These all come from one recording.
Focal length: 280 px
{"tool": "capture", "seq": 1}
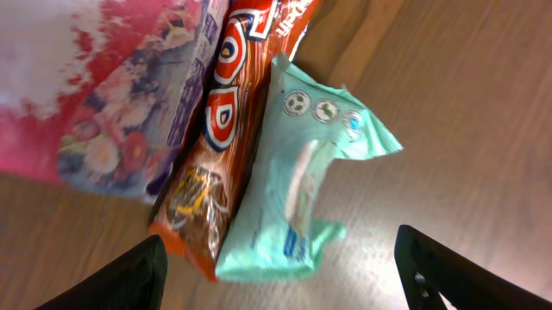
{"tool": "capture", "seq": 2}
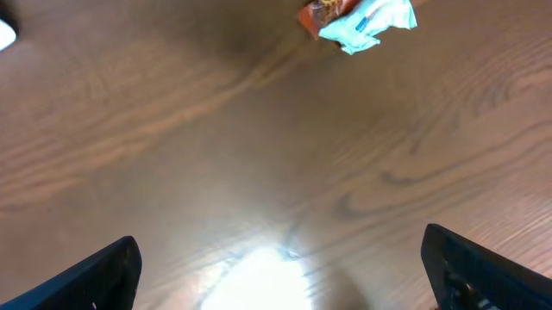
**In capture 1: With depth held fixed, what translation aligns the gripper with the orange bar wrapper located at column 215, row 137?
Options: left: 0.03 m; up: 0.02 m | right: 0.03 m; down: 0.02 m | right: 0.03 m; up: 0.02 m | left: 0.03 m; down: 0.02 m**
left: 0.03 m; up: 0.02 m

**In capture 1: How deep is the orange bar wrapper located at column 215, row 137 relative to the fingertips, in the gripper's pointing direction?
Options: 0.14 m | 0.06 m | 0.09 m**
0.06 m

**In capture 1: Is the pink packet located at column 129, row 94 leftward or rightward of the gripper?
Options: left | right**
left

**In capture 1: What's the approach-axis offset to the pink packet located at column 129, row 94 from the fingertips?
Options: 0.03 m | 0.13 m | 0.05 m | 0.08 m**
0.03 m

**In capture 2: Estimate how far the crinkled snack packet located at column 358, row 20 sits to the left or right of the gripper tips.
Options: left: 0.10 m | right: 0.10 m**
right: 0.10 m

